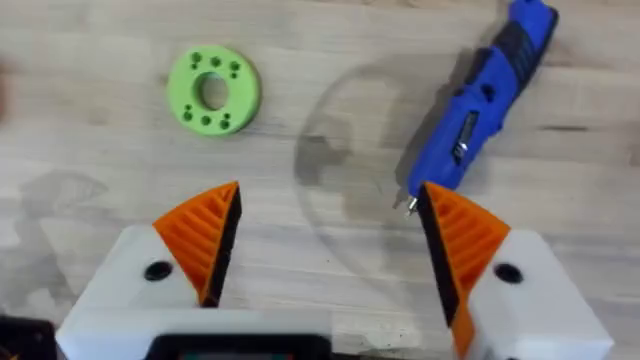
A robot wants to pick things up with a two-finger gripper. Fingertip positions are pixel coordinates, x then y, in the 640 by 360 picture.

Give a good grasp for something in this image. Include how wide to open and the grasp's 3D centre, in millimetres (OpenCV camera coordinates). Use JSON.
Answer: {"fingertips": [[217, 89], [221, 36]], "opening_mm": 52, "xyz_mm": [-106, -112, 368]}

